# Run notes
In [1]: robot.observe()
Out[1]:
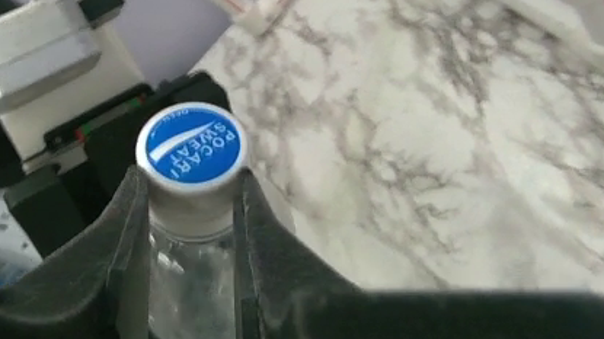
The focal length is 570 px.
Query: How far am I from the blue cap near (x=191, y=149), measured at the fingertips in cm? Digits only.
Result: 1.1
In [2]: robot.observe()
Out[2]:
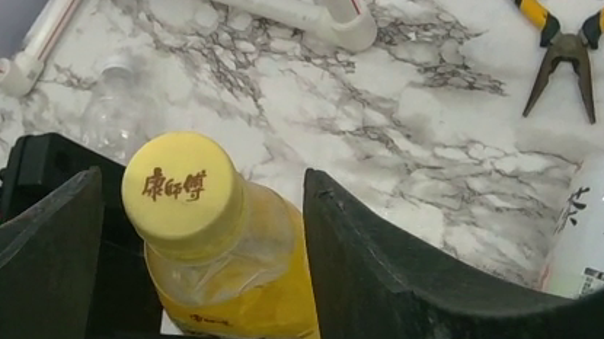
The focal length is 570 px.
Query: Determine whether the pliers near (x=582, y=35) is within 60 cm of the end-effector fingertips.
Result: yes
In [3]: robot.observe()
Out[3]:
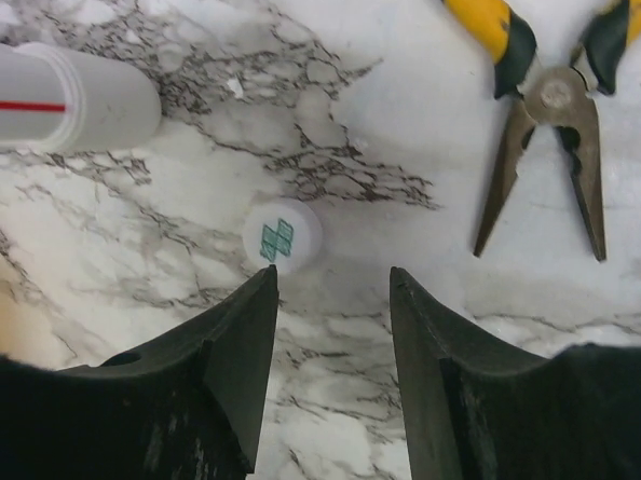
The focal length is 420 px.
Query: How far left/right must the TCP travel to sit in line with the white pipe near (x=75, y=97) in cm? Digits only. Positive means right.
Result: -7.6
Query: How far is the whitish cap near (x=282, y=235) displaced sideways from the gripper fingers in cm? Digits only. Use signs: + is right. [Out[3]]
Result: -2.0
